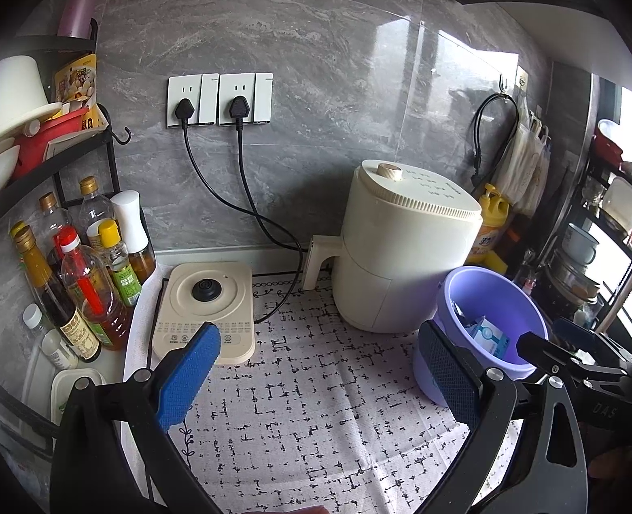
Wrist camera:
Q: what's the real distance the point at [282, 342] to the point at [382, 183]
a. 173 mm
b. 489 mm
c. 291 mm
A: c
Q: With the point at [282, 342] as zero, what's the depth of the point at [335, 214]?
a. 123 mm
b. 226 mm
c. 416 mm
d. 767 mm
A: a
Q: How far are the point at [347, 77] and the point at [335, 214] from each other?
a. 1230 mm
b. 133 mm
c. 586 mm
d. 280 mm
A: d
